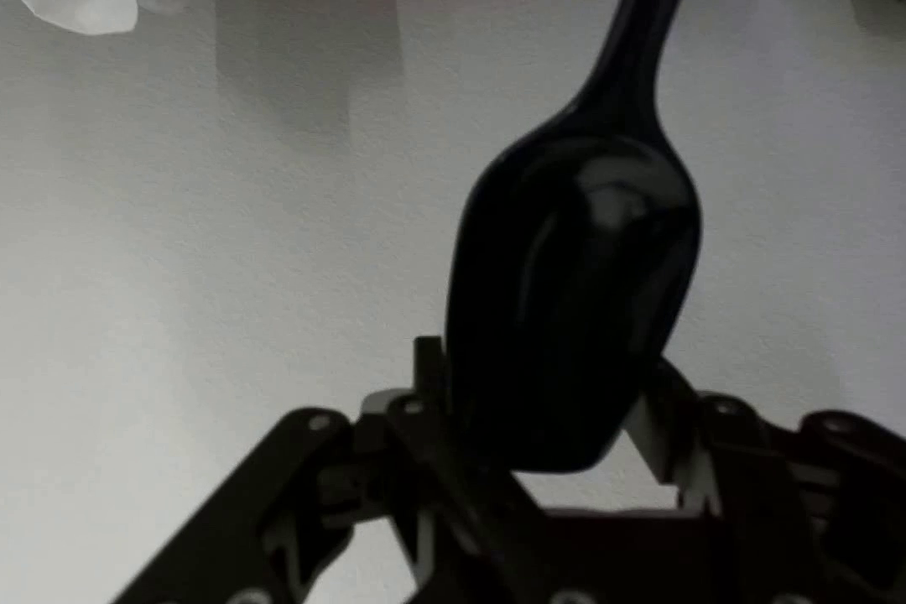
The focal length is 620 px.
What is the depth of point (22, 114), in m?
0.58
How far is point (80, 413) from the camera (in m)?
0.53
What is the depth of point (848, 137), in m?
0.61
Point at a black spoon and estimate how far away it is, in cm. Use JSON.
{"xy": [578, 237], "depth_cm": 12.3}
